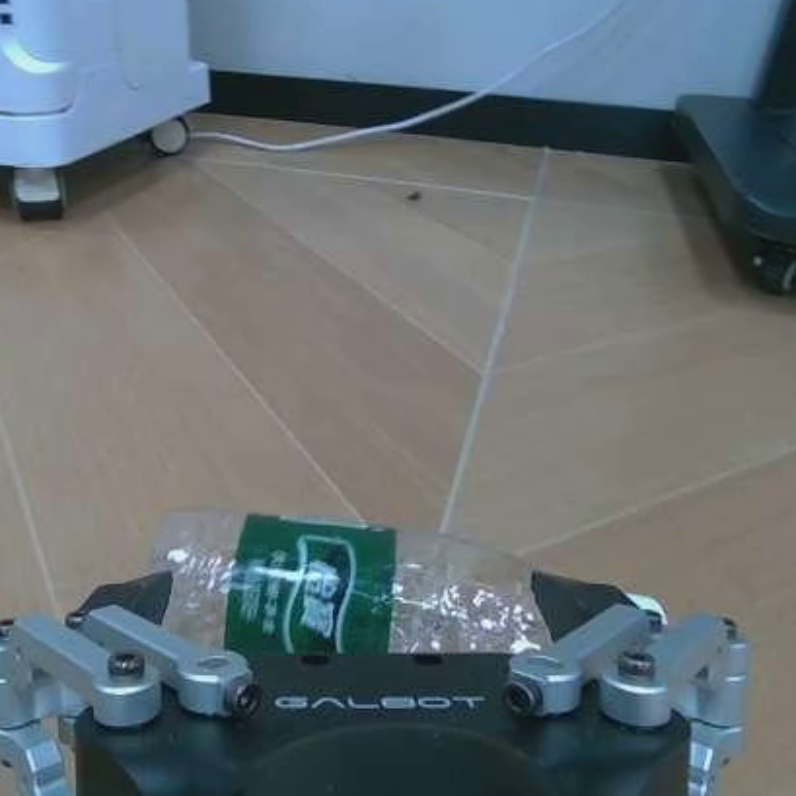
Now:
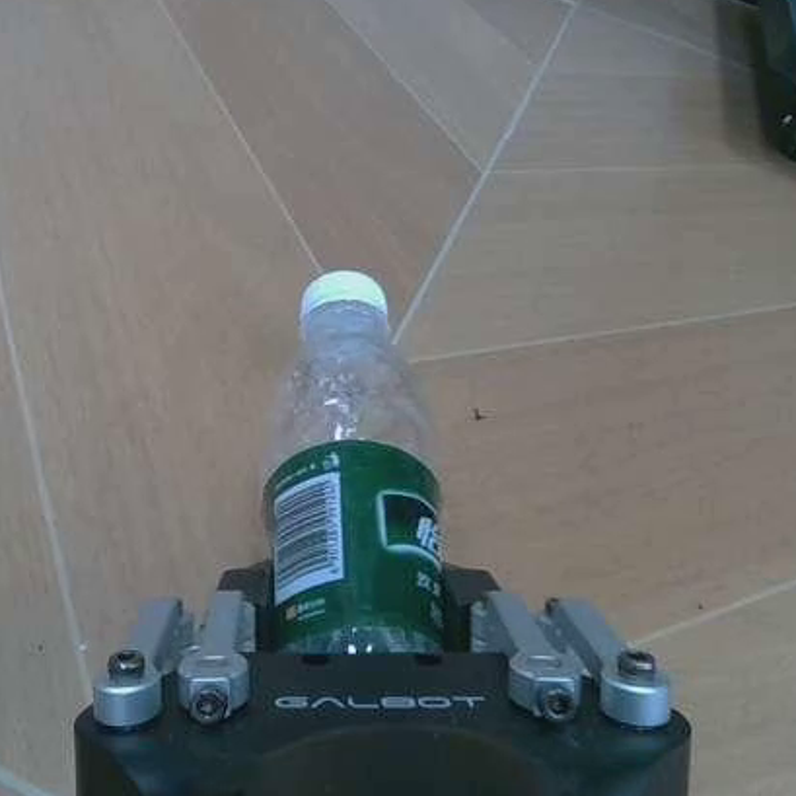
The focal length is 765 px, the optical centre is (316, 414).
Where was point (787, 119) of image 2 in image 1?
[757, 261]
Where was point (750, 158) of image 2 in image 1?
[734, 303]
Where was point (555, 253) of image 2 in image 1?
[571, 438]
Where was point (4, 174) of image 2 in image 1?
[44, 472]
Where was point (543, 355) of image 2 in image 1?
[584, 545]
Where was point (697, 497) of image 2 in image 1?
[782, 667]
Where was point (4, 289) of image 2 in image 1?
[55, 586]
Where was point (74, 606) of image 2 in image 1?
out of view
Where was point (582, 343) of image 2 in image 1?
[619, 524]
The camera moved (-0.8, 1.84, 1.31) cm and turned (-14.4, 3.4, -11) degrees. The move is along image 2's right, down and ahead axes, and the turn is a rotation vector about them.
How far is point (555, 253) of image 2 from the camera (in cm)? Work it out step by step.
Same point in image 1: (571, 438)
Lens distortion: small
Without the rotation = (571, 438) rotated by (14.4, -3.4, 11) degrees = (534, 290)
Disparity in y = 290 - 253 = 37 px
Pixels from centre = 290 - 414 = -124 px
Depth = (focal length × move down - pixels from centre × move ahead) / disparity = (765 × 1.84 - (-124) × 1.31) / 37 = (1407.6 - (-162.44)) / 37 = 1570.04 / 37 = 42.4 cm
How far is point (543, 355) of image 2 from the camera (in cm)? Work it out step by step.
Same point in image 1: (584, 545)
Lens distortion: small
Without the rotation = (584, 545) rotated by (14.4, -3.4, 11) degrees = (519, 395)
Disparity in y = 395 - 355 = 40 px
Pixels from centre = 395 - 414 = -19 px
Depth = (focal length × move down - pixels from centre × move ahead) / disparity = (765 × 1.84 - (-19) × 1.31) / 40 = (1407.6 - (-24.89)) / 40 = 1432.49 / 40 = 35.8 cm
